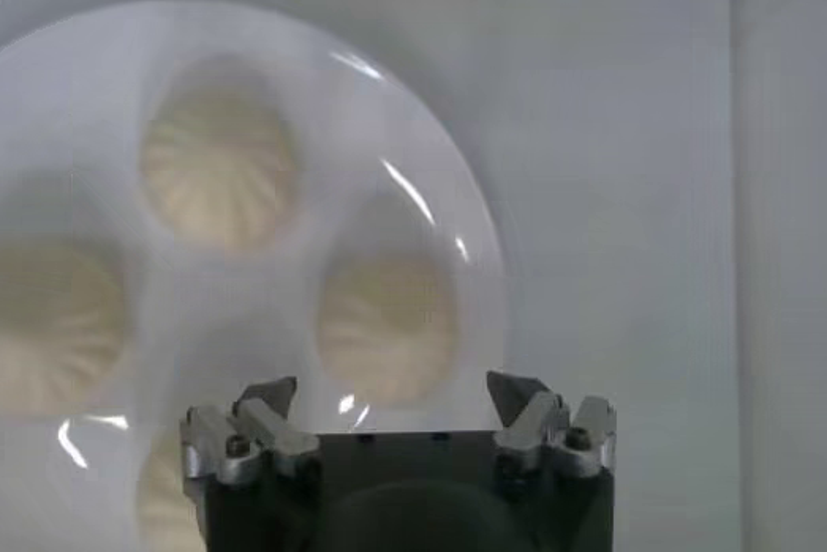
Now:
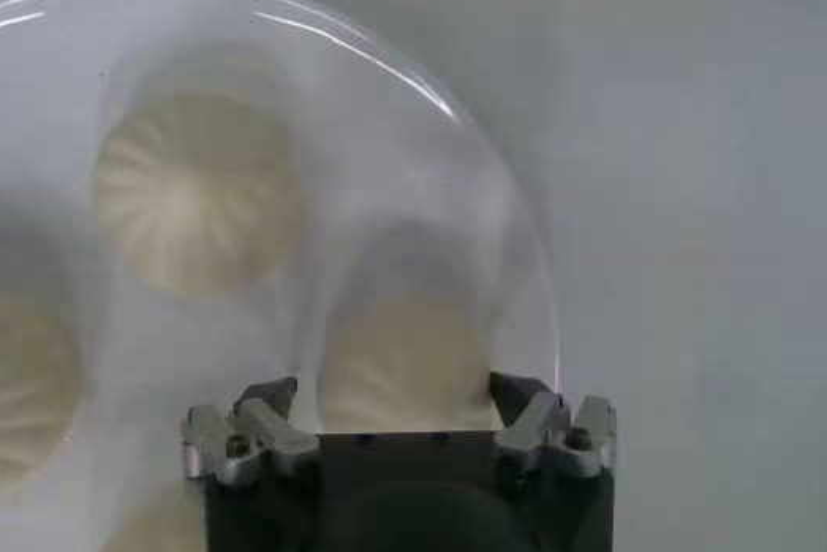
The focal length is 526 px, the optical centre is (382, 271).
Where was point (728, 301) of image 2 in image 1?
[658, 258]
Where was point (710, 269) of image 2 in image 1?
[643, 232]
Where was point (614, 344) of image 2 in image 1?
[563, 293]
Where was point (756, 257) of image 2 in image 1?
[681, 221]
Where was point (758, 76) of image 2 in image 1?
[675, 72]
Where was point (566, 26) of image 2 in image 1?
[514, 31]
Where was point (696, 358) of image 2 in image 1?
[634, 306]
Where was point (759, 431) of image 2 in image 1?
[690, 368]
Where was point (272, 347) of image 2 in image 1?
[280, 292]
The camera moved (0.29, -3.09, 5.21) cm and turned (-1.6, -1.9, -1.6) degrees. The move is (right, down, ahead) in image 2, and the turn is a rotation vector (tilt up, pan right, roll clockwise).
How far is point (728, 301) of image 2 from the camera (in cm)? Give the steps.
Match in image 1: (658, 258)
Lens distortion: small
Corrected for the turn = (658, 258) rotated by (1.6, 1.9, 1.6) degrees = (681, 251)
Disparity in y = 251 - 301 = -50 px
Pixels from centre = 251 - 271 = -20 px
Depth = (focal length · move down - pixels from centre · move ahead) / disparity = (526 · (-3.09) - (-20) · 5.21) / (-50) = (-1625.34 - (-104.2)) / (-50) = -1521.14 / (-50) = 30.4 cm
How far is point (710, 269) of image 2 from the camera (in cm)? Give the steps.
Match in image 1: (643, 232)
Lens distortion: small
Corrected for the turn = (643, 232) rotated by (1.6, 1.9, 1.6) degrees = (667, 224)
Disparity in y = 224 - 269 = -45 px
Pixels from centre = 224 - 271 = -47 px
Depth = (focal length · move down - pixels from centre · move ahead) / disparity = (526 · (-3.09) - (-47) · 5.21) / (-45) = (-1625.34 - (-244.87)) / (-45) = -1380.47 / (-45) = 30.7 cm
